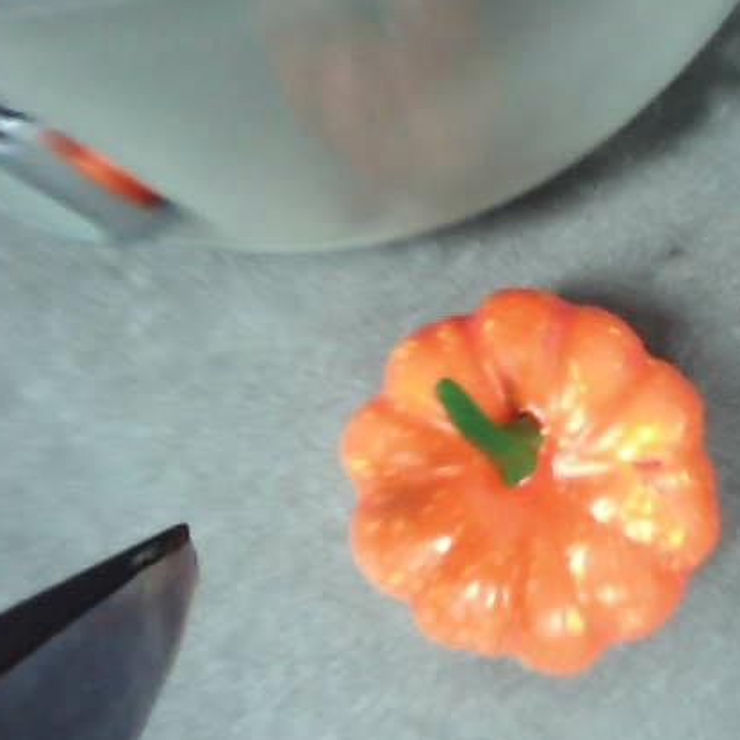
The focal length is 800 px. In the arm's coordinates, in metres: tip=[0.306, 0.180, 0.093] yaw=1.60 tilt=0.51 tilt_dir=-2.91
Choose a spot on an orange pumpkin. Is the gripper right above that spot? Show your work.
Orange pumpkin: pixel (526, 460)
Where the gripper would land: (492, 538)
Gap right in the image ≈ 0.006 m
Gap up in the image ≈ 0.015 m
Image right, in the arm's axes = (cos(yaw), sin(yaw)) = (cos(1.60), sin(1.60)) = (-0.029, 1.000)
Image up, in the arm's axes = (-sin(yaw), cos(yaw)) = (-1.000, -0.029)
Move = gap right · image right + gap up · image up = 0.006 · (-0.029, 1.000) + 0.015 · (-1.000, -0.029) = (-0.015, 0.006) m
Goal = tip + move = (0.306, 0.180) + (-0.015, 0.006) = (0.291, 0.186) m
Distance to move = √((-0.015)² + 0.006²) = 0.016 m
Lined up (within 0.02 m)? 0.016 < 0.02, so yes
